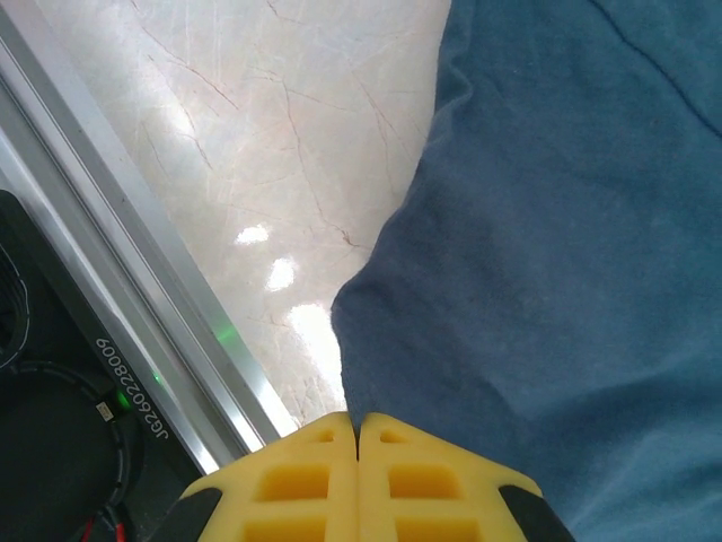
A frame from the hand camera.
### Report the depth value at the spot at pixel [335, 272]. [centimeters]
15.8 cm.

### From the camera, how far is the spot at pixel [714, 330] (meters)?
0.133 m.

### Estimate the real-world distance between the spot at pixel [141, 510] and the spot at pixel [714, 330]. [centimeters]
22.0 cm.

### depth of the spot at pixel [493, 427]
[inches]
5.7 in.

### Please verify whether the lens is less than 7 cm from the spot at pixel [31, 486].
No.

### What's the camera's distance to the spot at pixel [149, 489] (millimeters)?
180 mm.

